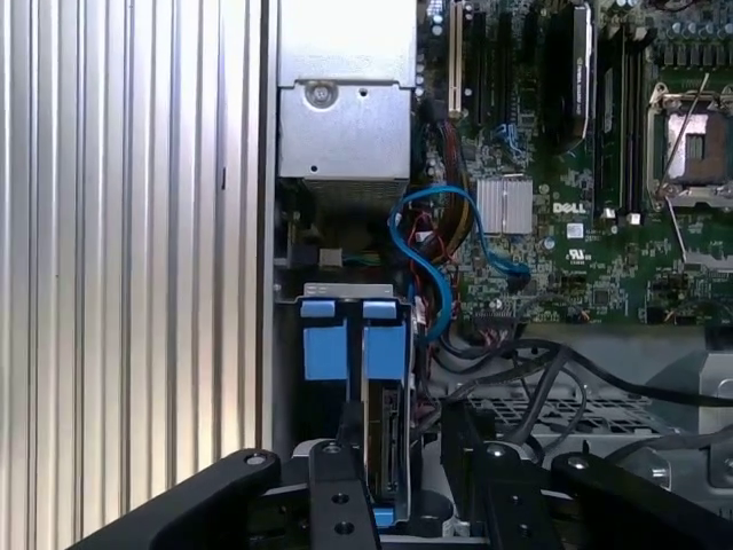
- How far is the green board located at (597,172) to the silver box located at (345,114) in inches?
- 9.5in
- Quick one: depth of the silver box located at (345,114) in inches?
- 8.4in
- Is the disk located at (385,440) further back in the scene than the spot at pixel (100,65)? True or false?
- False
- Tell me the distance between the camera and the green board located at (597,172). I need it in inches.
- 14.1in
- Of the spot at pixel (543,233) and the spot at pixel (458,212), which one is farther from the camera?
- The spot at pixel (543,233)
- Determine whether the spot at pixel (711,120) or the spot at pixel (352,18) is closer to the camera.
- The spot at pixel (352,18)
